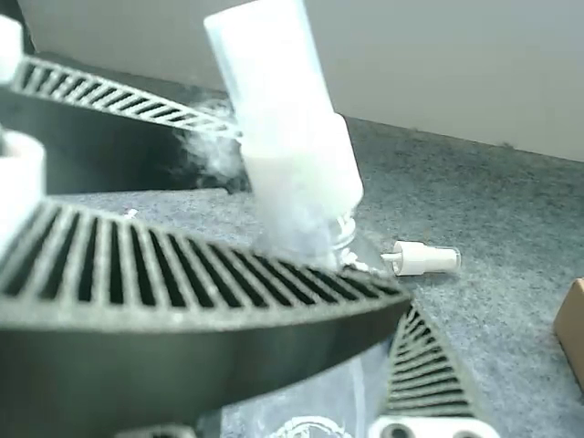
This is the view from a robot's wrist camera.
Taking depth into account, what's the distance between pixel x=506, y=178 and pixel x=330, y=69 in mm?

218 mm

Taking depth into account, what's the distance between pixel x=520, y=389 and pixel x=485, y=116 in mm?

284 mm

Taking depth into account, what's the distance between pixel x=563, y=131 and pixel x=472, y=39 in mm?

123 mm

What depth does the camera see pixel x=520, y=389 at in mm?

217 mm

